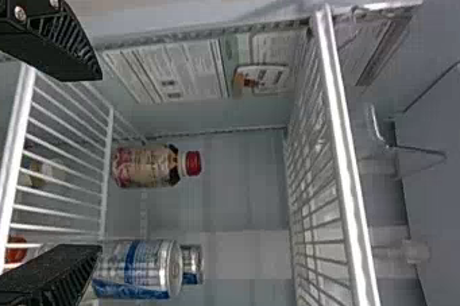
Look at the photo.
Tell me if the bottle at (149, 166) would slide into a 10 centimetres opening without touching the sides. yes
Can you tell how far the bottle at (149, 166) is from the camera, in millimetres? 423 millimetres
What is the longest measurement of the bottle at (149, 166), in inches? 5.2 inches
